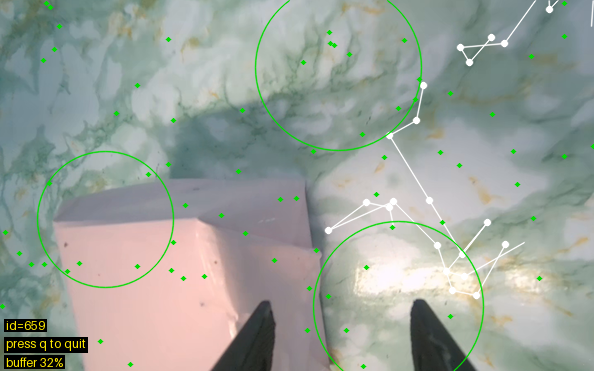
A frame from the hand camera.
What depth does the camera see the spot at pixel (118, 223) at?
0.154 metres
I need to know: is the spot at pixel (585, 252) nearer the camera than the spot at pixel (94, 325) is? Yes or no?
yes
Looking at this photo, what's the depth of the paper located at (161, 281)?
0.149 metres
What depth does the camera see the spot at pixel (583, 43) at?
0.108 metres
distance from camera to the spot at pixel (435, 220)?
0.158 metres
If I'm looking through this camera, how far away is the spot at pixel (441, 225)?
0.157 metres
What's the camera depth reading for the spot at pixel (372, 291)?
0.187 metres
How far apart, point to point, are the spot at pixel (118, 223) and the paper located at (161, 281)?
0.034 metres
